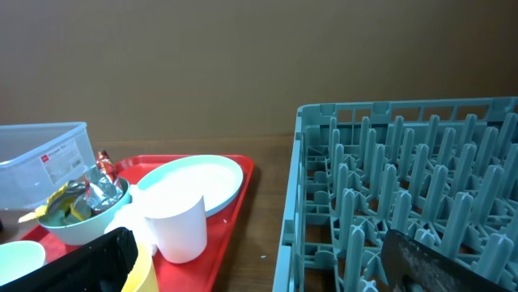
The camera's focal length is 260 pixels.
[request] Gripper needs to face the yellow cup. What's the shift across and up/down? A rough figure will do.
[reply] Move 99 millimeters to the left and 116 millimeters down.
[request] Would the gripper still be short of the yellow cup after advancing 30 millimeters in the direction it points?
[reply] yes
